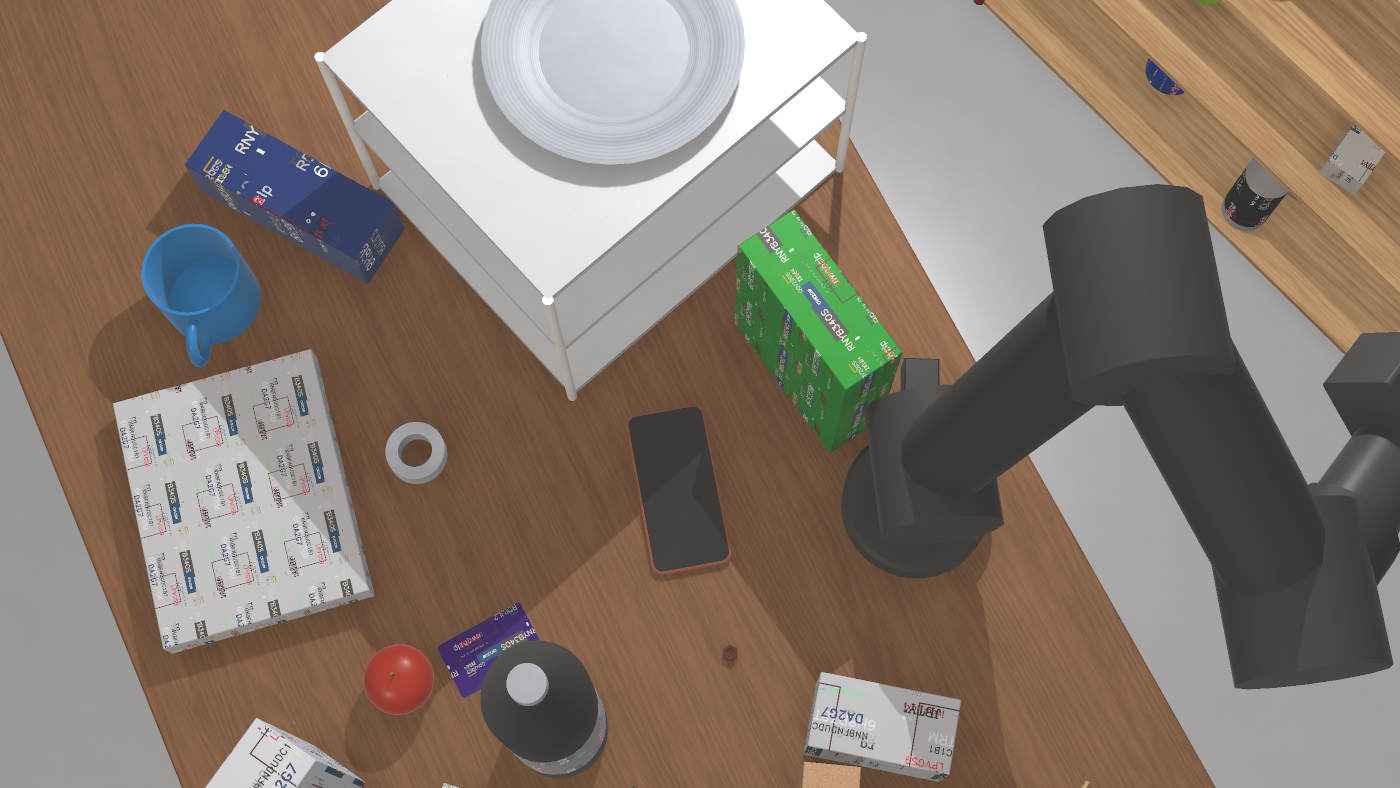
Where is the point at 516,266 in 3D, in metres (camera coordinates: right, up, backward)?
(-0.150, 0.104, -1.469)

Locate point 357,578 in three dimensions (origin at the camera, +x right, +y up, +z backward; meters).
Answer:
(-0.312, -0.168, -1.641)

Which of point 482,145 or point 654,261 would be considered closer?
point 482,145

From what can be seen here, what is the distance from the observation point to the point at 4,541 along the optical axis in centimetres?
237.0

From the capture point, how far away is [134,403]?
169.0cm

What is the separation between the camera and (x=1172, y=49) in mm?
2319

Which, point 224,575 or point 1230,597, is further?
point 224,575

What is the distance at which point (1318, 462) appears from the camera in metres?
2.391

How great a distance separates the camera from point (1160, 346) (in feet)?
3.598

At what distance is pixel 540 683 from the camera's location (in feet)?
4.376

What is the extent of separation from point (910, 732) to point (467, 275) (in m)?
0.609

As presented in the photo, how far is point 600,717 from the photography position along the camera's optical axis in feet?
4.964

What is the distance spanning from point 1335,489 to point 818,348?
450mm

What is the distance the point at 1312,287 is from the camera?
8.050 ft

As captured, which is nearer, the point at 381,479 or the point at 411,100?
the point at 411,100

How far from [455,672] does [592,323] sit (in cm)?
34.6

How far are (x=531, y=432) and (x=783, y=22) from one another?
1.506 ft
